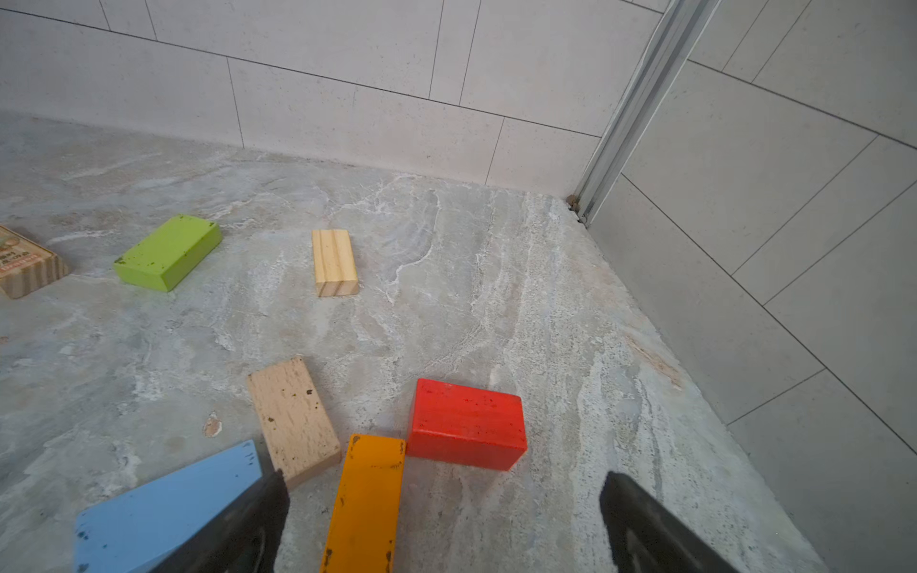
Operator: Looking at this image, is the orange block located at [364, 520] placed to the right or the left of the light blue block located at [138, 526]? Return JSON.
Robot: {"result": "right"}
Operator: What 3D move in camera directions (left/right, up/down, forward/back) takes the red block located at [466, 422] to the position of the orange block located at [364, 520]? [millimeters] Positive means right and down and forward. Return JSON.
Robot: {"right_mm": -47, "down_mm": 32, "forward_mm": -25}
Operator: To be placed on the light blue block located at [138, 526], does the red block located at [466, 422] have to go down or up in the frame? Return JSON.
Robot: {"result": "down"}
